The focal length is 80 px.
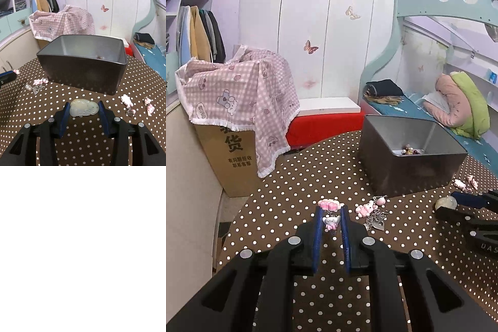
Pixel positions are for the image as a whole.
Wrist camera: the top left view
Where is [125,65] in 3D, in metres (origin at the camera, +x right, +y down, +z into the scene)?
(0.051, -0.022, 0.089)

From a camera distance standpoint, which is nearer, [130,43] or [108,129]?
[108,129]

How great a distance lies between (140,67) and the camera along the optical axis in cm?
18.4

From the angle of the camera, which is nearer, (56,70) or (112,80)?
(112,80)

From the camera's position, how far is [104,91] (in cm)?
13.8

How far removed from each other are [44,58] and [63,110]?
8.9 centimetres

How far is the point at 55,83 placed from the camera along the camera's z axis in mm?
168

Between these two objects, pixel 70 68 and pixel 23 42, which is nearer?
pixel 70 68

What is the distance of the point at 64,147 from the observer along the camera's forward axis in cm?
9.0

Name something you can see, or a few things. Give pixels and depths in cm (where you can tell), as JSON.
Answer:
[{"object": "grey metal box", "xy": [85, 70], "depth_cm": 11.7}, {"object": "pale jade pendant", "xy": [84, 107], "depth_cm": 11.9}, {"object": "bed", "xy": [164, 65]}]

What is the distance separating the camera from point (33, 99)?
14.4 cm

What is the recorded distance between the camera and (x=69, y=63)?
0.374ft

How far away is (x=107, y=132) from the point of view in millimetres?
64

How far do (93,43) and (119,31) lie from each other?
135.5cm

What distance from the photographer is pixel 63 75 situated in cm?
14.1

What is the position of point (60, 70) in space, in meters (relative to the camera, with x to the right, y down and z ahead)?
(-0.038, -0.021, 0.133)

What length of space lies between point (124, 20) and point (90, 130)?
1504 mm
